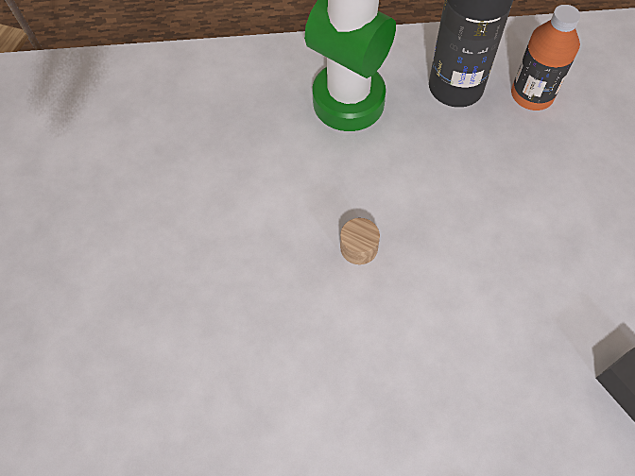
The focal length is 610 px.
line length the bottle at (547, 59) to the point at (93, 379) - 63.1 centimeters.
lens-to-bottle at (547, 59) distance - 71.5 centimeters.
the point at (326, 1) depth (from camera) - 67.1 centimeters.
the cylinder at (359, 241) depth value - 67.8 centimeters.
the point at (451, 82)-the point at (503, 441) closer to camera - The point at (503, 441).
